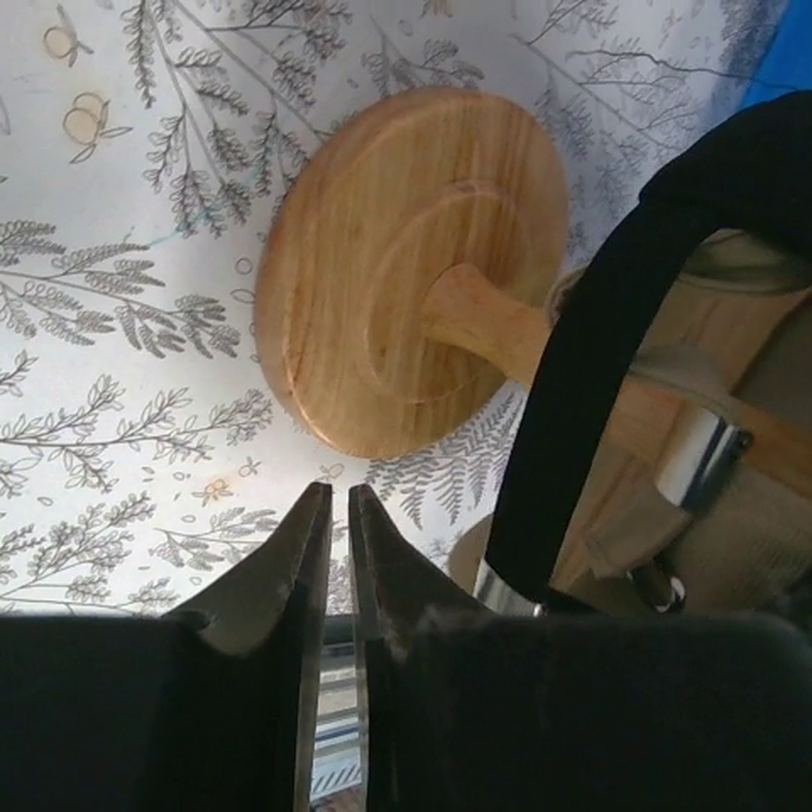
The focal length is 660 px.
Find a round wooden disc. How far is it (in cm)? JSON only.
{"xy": [440, 178], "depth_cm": 23.3}
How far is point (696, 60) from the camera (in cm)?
32.9
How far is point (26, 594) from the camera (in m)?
0.243
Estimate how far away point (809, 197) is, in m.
0.124
